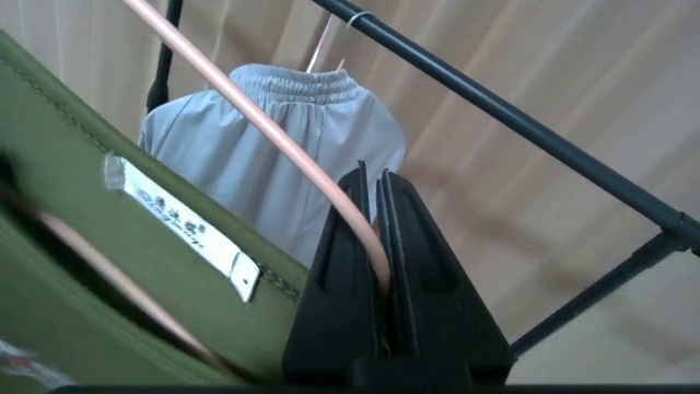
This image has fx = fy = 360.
How far away does the spot at (257,76) sit from the point where this was shot in cm?
43.1 cm
How far away does the spot at (575,24) sit from the point where this was shot in cm?
49.8 cm
How far away does the spot at (556,149) sit from the point where this was shot in cm?
34.9 cm
How far away does the spot at (615,218) sit from the point where this was shot in cm?
63.0 cm
How far away does the spot at (629,354) sit from the point where this was shot in cm?
72.2 cm
How far away does the spot at (395,116) sit from the point where this was shot in cm?
64.7 cm
